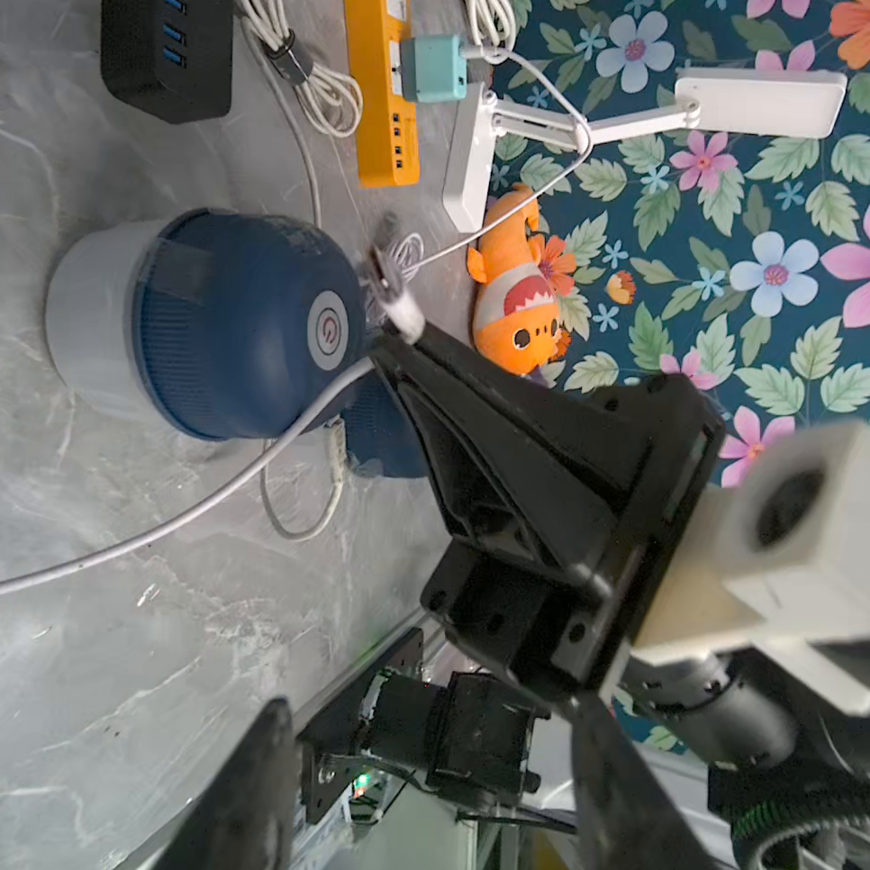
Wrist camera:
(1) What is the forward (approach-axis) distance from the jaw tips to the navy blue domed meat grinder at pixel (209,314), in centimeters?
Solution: 13 centimetres
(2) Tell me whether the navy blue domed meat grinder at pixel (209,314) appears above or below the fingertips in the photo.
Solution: above
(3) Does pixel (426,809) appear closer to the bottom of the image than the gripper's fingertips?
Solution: yes
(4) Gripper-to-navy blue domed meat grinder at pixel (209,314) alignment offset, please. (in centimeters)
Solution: left by 8 centimetres; up by 1 centimetre
